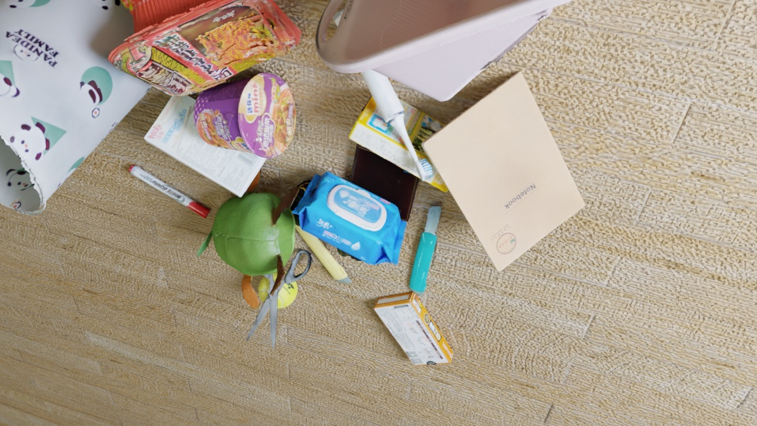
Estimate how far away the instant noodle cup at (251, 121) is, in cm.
83.7
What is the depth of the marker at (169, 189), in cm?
103.8
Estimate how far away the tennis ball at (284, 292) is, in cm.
107.3
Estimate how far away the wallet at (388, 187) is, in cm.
88.9
